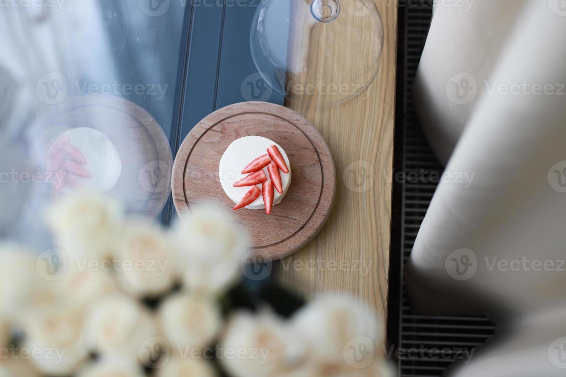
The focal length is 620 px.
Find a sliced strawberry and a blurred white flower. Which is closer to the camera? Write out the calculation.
Sliced strawberry: pixel (252, 179), depth ≈ 85.0 cm
Blurred white flower: pixel (210, 250), depth ≈ 58.8 cm
Depths: 58.8 < 85.0
Answer: blurred white flower
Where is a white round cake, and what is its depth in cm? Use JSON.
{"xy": [241, 161], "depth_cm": 87.6}
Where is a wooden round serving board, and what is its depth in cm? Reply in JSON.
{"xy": [303, 170], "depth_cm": 89.8}
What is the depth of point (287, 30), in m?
0.959
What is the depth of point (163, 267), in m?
0.576
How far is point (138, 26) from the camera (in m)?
0.890
